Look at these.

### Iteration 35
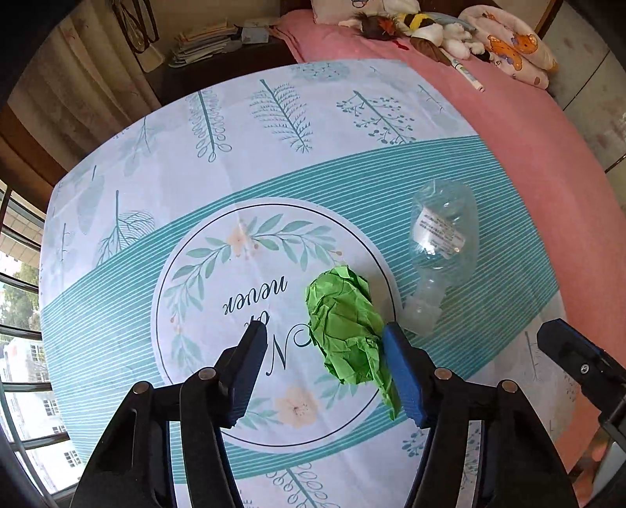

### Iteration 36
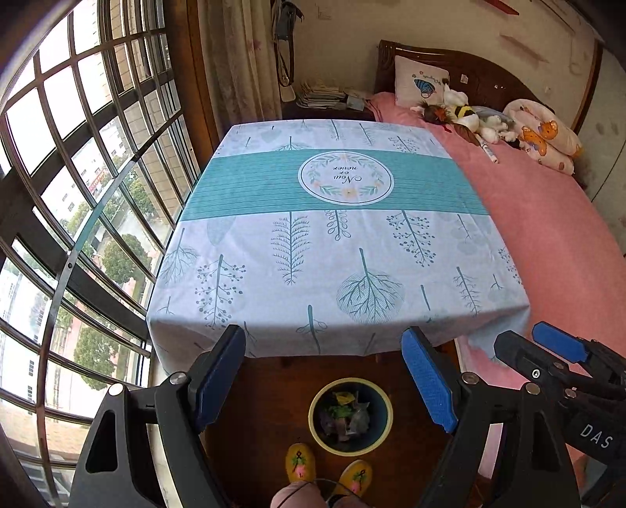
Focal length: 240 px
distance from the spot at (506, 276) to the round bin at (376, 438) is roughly 58 centimetres
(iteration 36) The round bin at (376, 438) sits 58 centimetres from the camera.
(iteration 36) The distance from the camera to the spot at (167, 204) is 76 centimetres.
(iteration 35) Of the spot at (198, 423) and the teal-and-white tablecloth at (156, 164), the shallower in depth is the spot at (198, 423).
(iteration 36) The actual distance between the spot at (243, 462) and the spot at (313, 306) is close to 85 centimetres.
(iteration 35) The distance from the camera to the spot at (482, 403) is 6 centimetres.
